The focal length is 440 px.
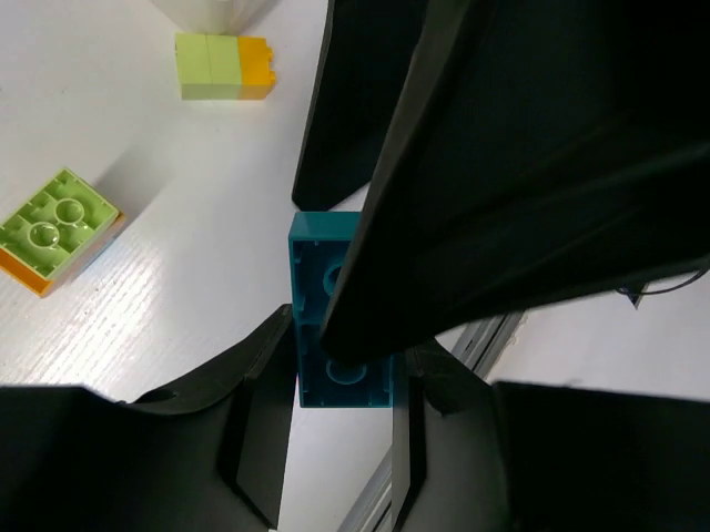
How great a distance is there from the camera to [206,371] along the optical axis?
0.298 feet

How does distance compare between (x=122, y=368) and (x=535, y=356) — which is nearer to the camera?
(x=122, y=368)

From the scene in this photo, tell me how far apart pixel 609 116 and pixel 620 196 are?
15 millimetres

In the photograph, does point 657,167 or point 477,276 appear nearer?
point 657,167

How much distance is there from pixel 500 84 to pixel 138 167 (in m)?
0.286

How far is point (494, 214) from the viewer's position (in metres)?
0.077

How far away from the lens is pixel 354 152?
0.152m

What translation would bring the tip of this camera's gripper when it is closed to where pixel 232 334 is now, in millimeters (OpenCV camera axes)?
(-83, 30, 168)

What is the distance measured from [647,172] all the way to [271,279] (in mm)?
283

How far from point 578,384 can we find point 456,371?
42.5 centimetres

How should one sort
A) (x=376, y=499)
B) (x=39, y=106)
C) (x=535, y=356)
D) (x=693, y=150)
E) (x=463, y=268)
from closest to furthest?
(x=693, y=150)
(x=463, y=268)
(x=39, y=106)
(x=376, y=499)
(x=535, y=356)

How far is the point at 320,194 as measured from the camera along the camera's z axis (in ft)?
0.520

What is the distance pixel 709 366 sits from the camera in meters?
0.532

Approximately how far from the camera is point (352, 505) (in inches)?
14.14

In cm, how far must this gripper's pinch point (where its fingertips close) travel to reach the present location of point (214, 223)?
19.3

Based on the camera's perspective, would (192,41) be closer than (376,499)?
Yes

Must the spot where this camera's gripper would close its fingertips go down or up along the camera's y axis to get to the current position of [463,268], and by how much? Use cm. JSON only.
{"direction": "up", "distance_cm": 1.7}

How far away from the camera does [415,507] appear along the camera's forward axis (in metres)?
0.076

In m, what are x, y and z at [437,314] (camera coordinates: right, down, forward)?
(0.017, 0.009, 0.091)

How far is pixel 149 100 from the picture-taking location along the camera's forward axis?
29.2 cm

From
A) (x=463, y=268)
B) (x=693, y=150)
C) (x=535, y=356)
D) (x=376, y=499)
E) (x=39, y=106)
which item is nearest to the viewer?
(x=693, y=150)

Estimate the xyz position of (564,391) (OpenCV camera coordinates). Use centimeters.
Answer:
(1.7, 1.0, 3.4)

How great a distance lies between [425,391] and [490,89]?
5.1 cm

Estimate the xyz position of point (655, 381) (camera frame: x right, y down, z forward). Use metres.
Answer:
(0.344, 0.128, 0.495)

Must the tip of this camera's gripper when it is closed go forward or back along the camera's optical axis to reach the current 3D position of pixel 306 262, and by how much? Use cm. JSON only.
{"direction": "back", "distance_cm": 2.6}

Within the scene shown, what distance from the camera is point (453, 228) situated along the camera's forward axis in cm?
7.8

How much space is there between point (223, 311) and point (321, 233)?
21.8 centimetres
